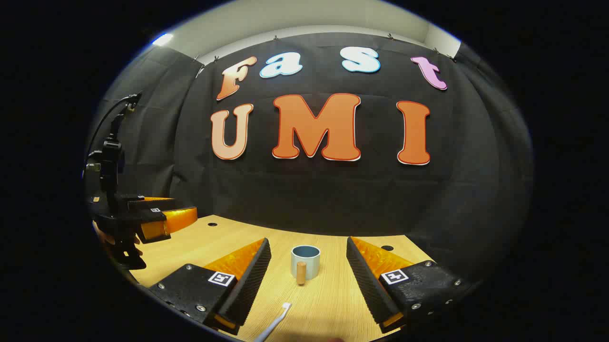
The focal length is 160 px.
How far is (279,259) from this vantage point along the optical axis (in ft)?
1.373

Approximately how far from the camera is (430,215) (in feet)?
1.831

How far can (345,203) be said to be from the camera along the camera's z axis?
650 mm

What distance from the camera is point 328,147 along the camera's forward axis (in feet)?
2.007

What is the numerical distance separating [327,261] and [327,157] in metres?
0.443

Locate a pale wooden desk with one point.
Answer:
(328, 304)

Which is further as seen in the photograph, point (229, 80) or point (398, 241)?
point (229, 80)

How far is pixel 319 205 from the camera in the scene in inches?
26.71

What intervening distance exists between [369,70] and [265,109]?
1.801 feet

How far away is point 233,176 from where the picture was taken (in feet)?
2.447

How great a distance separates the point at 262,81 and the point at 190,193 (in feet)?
2.710

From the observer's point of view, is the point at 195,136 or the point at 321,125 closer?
the point at 321,125

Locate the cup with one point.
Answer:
(307, 258)

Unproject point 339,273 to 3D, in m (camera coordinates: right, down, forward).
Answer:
(0.094, 0.303, 0.327)

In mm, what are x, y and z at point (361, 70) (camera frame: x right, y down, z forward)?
(262, -555, 511)

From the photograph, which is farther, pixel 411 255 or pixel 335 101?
pixel 335 101

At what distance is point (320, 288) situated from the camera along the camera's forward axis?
0.866ft

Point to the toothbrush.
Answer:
(275, 322)

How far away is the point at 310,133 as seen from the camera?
61.5 cm

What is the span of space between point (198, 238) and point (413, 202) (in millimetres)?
968
